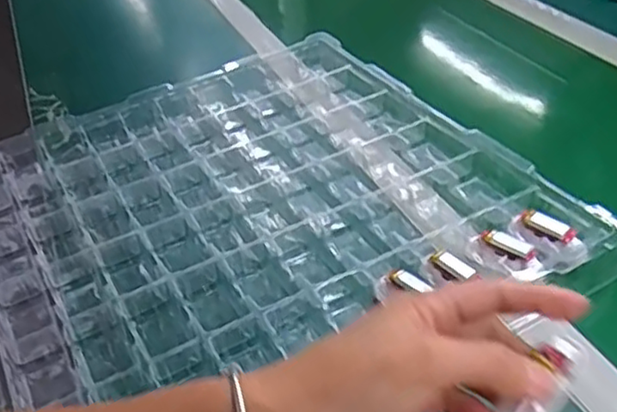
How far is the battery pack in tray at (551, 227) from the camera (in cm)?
52.4
